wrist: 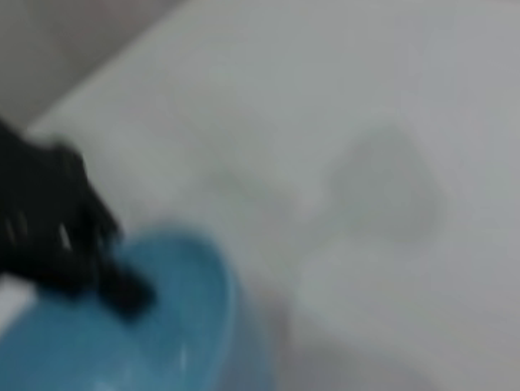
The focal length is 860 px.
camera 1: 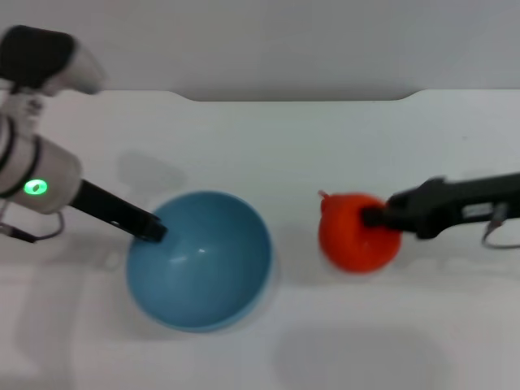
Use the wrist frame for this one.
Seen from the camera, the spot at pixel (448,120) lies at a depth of 47.7 centimeters.
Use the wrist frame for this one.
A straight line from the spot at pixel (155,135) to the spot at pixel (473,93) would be 23.2 centimeters long.
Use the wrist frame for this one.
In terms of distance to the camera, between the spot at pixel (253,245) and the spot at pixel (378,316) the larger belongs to the spot at pixel (253,245).
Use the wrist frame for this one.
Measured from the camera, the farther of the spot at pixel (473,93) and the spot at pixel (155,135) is the spot at pixel (155,135).
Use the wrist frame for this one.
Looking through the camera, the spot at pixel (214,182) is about 53.5 centimeters away.
